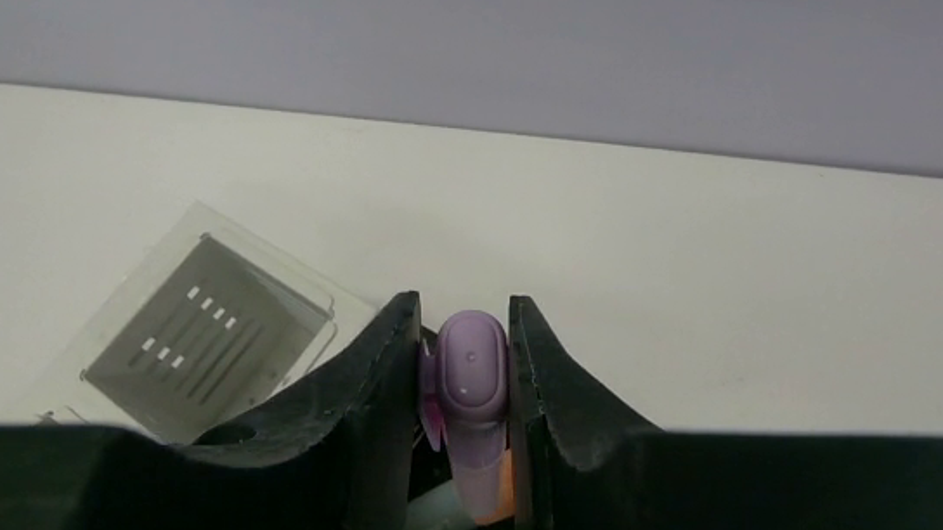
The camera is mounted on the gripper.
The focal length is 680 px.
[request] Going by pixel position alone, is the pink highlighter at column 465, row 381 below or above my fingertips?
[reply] The pink highlighter at column 465, row 381 appears below the fingertips in the camera image.
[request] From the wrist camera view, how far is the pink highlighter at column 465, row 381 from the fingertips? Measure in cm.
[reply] Distance from the claw tips to the pink highlighter at column 465, row 381 is estimated at 2.1cm.
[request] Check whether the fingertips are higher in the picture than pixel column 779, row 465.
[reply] Yes.
